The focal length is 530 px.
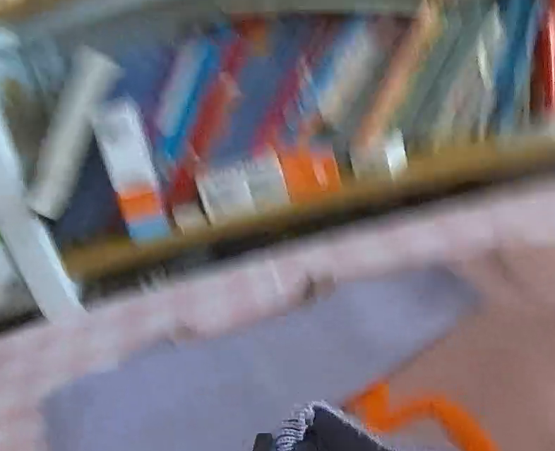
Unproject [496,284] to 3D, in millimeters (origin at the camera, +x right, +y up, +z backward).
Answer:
(167, -41, -379)

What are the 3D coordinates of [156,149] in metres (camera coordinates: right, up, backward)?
(-0.132, 0.086, -0.570)

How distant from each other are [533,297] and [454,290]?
0.200ft

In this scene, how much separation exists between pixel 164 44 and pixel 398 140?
0.276m

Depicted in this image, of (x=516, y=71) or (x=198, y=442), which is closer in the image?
(x=198, y=442)

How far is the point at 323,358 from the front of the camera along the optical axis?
0.346 meters

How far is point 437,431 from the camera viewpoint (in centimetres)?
26.4

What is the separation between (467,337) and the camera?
33.2 cm

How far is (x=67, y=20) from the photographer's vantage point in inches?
21.44

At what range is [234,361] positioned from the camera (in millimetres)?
362

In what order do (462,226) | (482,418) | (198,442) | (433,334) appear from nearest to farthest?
(482,418), (198,442), (433,334), (462,226)

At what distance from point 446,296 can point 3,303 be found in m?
0.504

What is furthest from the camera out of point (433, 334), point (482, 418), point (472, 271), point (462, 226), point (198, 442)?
point (462, 226)

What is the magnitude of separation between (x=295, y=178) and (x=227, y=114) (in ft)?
0.348

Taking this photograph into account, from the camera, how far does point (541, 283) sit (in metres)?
0.368

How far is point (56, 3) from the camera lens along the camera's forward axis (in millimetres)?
512

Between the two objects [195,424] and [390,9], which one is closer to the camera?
[195,424]

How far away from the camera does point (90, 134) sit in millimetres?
514

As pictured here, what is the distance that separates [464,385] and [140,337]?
281mm

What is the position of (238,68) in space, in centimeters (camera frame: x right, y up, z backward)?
(-4.2, 17.1, -55.6)

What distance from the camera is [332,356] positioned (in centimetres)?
34.6

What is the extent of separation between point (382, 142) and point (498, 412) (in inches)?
14.48

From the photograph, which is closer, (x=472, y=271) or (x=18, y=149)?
(x=472, y=271)
